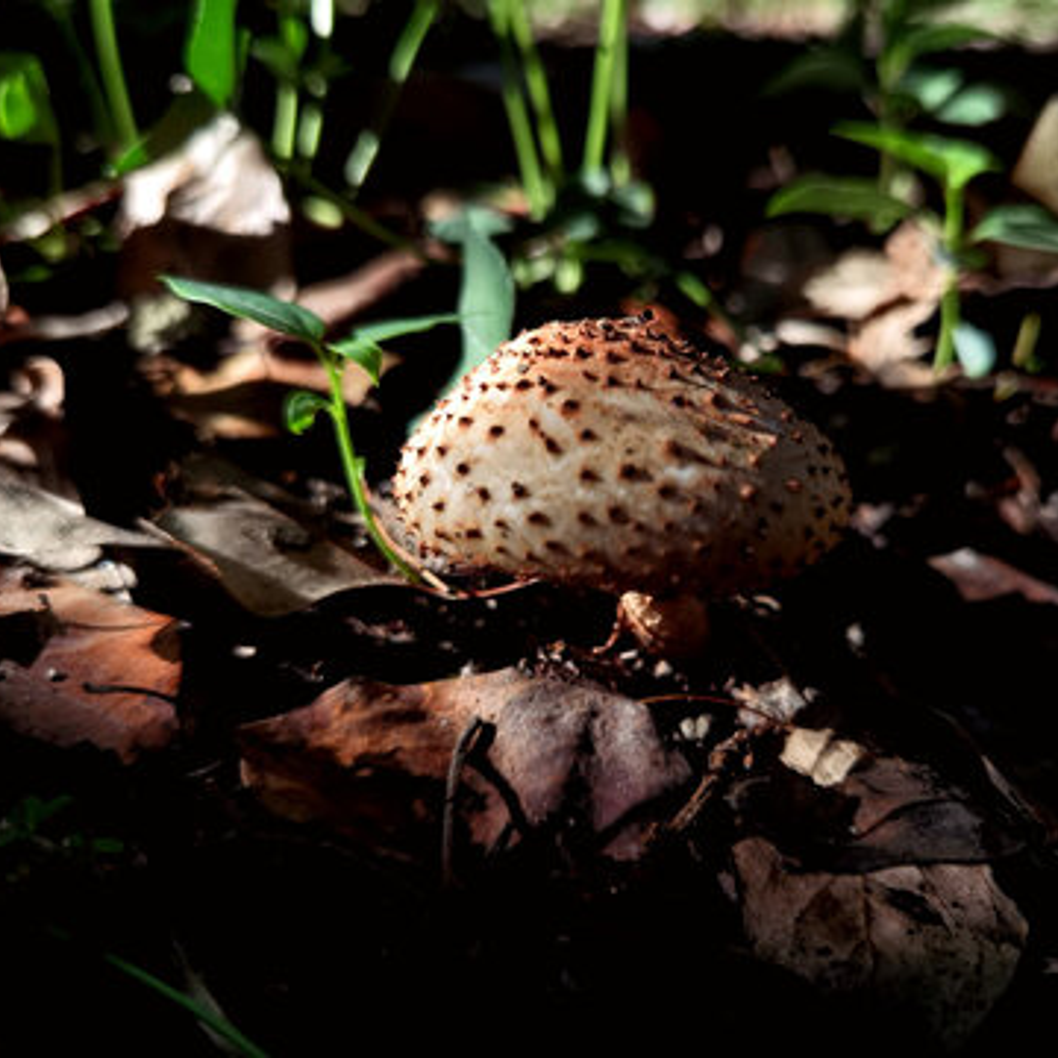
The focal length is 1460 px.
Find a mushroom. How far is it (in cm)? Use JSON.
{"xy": [624, 474], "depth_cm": 21.3}
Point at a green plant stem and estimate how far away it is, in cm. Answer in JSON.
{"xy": [357, 465], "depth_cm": 24.0}
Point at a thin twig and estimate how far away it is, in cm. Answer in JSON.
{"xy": [454, 792], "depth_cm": 19.7}
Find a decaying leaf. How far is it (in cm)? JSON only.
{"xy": [418, 742], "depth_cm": 20.4}
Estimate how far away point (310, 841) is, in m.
0.191
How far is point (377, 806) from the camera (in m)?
0.196
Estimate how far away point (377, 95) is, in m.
0.345
